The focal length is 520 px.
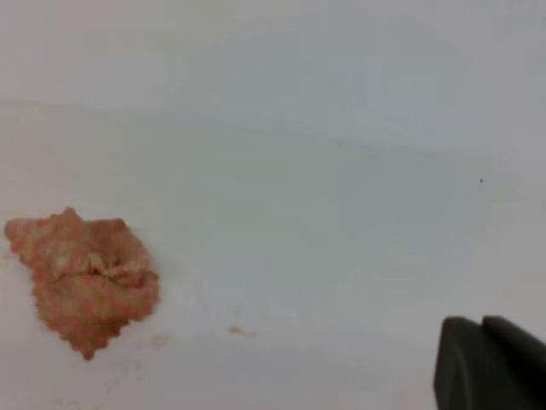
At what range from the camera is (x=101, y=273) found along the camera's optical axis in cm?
33.6

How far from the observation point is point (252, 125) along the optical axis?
22.40 inches

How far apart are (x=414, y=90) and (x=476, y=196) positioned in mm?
127

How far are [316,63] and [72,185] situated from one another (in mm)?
269

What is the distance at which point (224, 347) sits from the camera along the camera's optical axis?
32.8 centimetres

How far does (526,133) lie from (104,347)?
49.8cm

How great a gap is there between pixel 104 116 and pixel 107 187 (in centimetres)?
13.1

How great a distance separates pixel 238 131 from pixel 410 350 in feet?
1.00

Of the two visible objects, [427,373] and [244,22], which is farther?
[244,22]

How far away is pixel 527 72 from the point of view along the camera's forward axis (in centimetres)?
53.9

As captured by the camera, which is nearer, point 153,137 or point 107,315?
point 107,315

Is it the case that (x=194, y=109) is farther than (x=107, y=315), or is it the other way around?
(x=194, y=109)

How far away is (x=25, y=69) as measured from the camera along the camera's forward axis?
53.3 cm

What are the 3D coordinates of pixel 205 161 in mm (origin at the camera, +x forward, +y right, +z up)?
(502, -57, 57)

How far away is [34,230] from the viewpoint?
0.35m

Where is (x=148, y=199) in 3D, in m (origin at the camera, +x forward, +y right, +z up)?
(0.437, -0.097, 0.017)

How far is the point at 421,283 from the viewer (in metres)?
0.41

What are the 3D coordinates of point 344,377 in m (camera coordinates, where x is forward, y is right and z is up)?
(0.326, 0.050, -0.098)

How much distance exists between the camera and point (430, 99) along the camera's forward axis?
555mm

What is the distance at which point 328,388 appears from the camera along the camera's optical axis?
1.040ft

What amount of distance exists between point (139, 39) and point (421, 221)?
326mm
